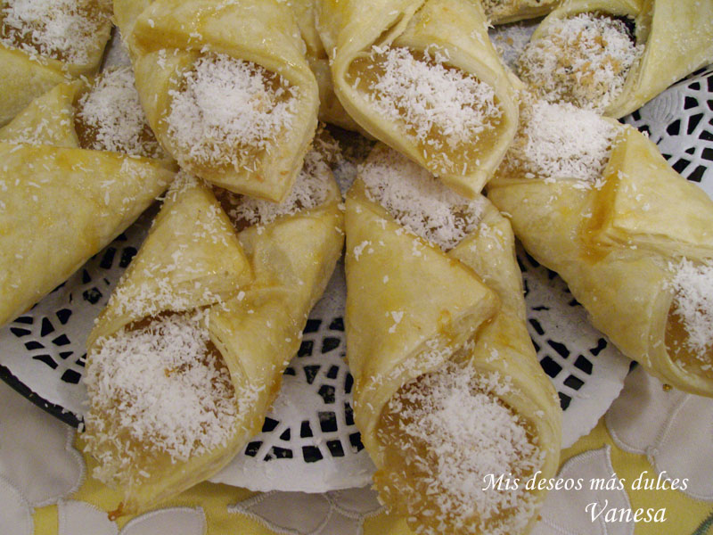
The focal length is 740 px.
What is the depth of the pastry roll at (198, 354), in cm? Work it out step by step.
Endpoints: (313, 150), (143, 511)
Real size ≈ 12.4 cm
Size in the image = √((313 − 143)² + (511 − 150)²) = 399 px
Distance from the camera = focal length × real size ÷ size in the image = 740 × 12.4 ÷ 399 = 23.0 cm
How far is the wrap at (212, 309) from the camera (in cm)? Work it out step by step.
Endpoints: (317, 149), (145, 511)
Real size ≈ 12.5 cm
Size in the image = √((317 − 145)² + (511 − 149)²) = 401 px
Distance from the camera = focal length × real size ÷ size in the image = 740 × 12.5 ÷ 401 = 23.1 cm
